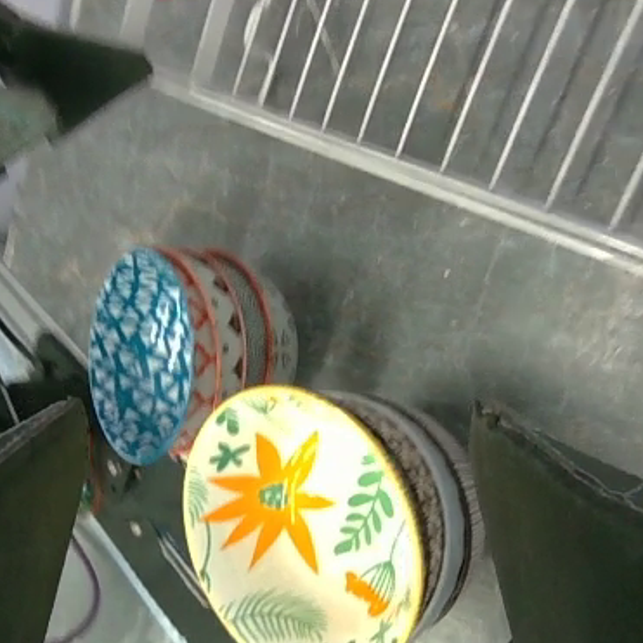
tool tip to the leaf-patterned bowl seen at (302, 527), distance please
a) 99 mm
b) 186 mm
b)
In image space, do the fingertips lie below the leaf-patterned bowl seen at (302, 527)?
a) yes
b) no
b)
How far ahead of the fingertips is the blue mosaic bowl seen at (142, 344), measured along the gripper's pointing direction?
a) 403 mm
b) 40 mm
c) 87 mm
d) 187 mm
d)
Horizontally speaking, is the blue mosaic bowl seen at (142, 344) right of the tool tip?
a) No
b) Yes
a)
